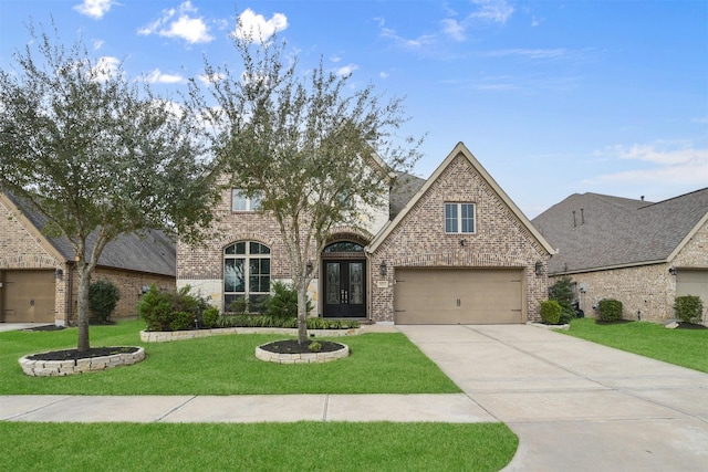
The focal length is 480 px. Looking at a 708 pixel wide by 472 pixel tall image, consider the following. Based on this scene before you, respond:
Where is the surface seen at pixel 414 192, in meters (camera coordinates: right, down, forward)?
(2.44, -1.75, 19.61)

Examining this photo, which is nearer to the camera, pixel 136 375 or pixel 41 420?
pixel 41 420

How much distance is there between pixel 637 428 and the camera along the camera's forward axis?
19.2 feet

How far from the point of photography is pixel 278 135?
1072cm

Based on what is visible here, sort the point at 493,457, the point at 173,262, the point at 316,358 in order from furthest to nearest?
the point at 173,262, the point at 316,358, the point at 493,457

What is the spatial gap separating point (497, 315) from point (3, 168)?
15.3 metres

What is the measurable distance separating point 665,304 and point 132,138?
1854cm

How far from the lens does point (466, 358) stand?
35.6 feet

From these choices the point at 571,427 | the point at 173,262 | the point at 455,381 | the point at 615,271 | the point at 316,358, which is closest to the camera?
the point at 571,427

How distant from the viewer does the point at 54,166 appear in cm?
977

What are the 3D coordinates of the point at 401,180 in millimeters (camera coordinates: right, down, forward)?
(1295, -1523, 13320)

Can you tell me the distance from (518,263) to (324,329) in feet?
25.6

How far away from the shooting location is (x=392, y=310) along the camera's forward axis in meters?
17.3

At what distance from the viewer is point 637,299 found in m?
19.4

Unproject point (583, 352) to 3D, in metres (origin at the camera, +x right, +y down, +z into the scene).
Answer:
(5.63, 2.85, 11.86)

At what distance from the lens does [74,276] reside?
762 inches

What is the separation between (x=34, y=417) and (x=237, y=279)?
1173 centimetres

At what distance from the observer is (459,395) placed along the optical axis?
7590 mm

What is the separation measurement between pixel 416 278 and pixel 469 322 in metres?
2.51

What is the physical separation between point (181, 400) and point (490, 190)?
1371cm

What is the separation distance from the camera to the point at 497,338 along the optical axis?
45.6ft

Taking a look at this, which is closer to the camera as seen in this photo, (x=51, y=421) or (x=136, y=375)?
(x=51, y=421)

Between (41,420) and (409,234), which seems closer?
(41,420)
